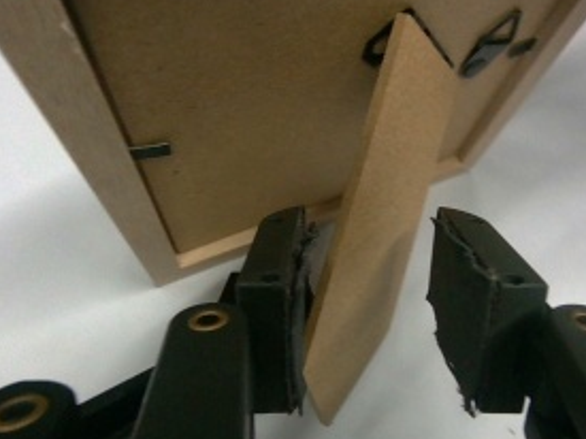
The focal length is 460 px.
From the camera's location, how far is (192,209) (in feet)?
0.419

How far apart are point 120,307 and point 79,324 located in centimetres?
1.2

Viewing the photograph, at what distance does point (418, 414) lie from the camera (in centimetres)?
12.7

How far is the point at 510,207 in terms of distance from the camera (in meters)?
0.166

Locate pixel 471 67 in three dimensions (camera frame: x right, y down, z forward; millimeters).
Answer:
(47, -40, 118)

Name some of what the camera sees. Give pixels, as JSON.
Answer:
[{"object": "fibreboard stand leg", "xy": [388, 190]}]

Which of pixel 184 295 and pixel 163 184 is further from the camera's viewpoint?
pixel 184 295

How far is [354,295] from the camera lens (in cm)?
10.2

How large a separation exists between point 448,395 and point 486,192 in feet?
0.256

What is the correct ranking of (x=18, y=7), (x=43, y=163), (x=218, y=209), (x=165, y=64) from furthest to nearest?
(x=43, y=163)
(x=218, y=209)
(x=165, y=64)
(x=18, y=7)

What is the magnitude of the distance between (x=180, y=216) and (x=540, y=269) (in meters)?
0.119

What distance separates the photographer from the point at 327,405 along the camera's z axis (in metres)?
0.117

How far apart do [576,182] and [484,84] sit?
0.070 meters

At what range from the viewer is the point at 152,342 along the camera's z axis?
140 millimetres

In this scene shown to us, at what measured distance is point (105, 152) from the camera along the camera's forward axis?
0.091m

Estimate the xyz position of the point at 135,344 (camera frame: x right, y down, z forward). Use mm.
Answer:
(-46, 37, 139)

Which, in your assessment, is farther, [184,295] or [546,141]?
[546,141]

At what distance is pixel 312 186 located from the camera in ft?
0.473
